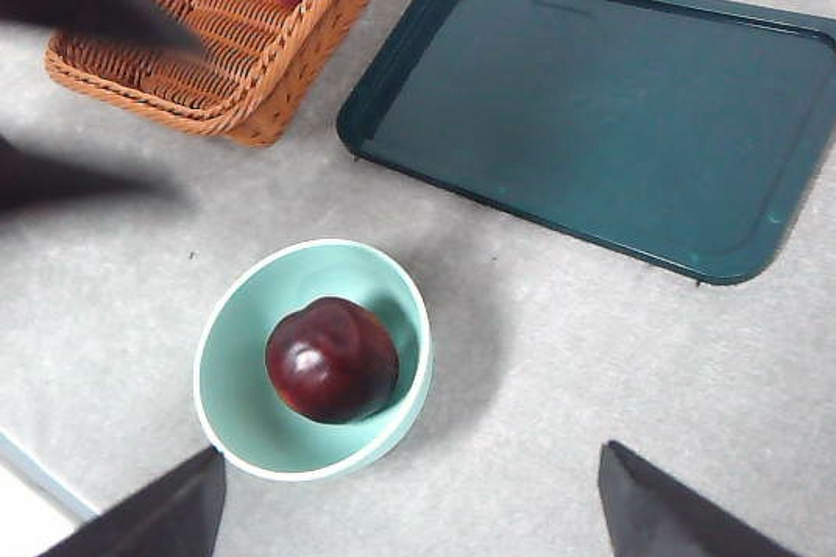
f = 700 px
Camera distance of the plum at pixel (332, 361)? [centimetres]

About 30.6 centimetres.

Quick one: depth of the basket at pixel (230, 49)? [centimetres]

About 50.7 centimetres.

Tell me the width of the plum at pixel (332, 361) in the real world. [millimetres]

About 60 millimetres.

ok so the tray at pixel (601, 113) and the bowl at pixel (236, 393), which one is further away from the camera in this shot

The tray.

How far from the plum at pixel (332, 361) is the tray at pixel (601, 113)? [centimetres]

About 21.3 centimetres.

